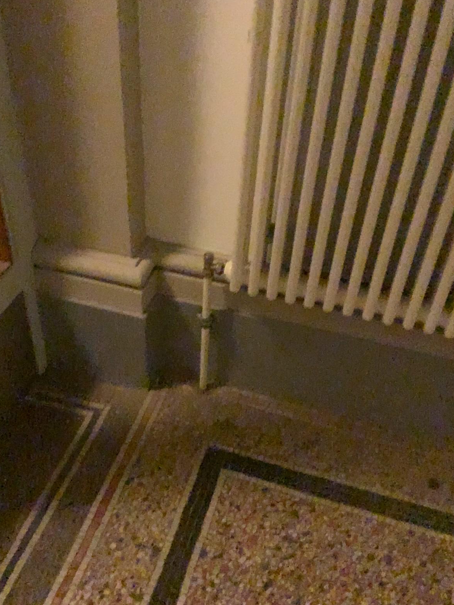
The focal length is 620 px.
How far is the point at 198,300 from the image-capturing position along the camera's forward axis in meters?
1.65

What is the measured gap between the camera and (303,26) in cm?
110

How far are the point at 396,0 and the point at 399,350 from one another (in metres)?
0.83

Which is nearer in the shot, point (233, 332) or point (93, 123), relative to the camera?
point (93, 123)

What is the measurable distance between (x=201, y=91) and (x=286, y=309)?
22.2 inches

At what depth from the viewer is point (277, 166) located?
1.29 m

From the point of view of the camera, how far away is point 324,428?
1753 millimetres

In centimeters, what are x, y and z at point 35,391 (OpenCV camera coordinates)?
(-56, 26, 179)

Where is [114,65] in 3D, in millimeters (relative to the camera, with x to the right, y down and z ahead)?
(-239, -503, 1292)

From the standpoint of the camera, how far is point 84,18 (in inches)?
47.7

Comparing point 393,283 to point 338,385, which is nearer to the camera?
point 393,283

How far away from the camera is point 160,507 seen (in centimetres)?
153

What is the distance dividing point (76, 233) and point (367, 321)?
2.47 feet

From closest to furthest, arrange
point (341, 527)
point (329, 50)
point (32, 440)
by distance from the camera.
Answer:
point (329, 50) < point (341, 527) < point (32, 440)

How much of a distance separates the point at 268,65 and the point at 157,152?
405mm

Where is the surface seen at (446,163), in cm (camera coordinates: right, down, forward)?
(43, -27, 121)

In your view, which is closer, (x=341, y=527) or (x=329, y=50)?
(x=329, y=50)

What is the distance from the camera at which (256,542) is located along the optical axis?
1.48 metres

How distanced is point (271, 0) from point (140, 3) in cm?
32

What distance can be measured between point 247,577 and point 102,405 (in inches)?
24.9

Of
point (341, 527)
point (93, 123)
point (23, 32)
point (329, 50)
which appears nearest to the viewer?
point (329, 50)

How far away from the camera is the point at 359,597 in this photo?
140cm

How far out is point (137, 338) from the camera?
1647 millimetres
